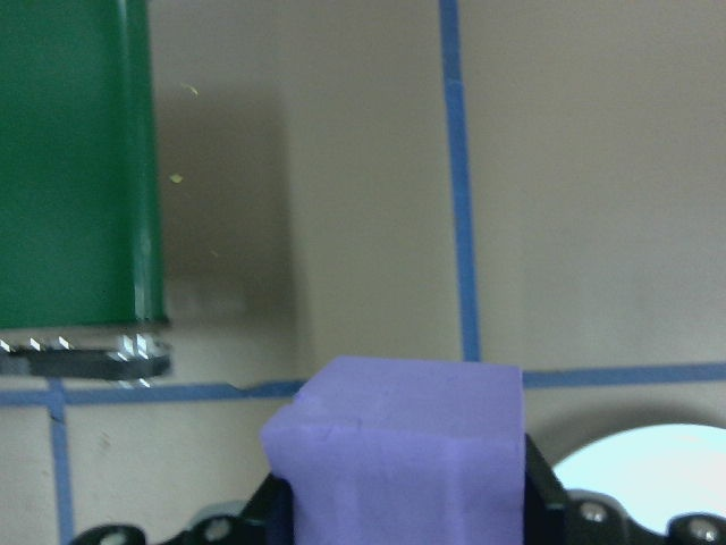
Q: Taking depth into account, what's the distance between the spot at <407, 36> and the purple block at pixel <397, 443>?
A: approx 0.228 m
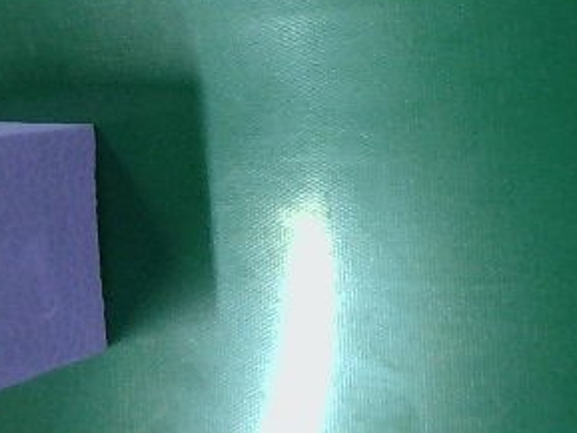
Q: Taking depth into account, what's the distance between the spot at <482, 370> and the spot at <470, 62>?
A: approx 0.066 m
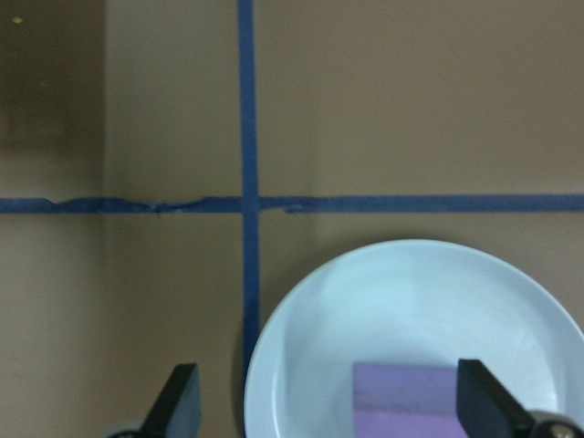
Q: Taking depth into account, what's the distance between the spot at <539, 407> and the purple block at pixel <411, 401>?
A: approx 0.068 m
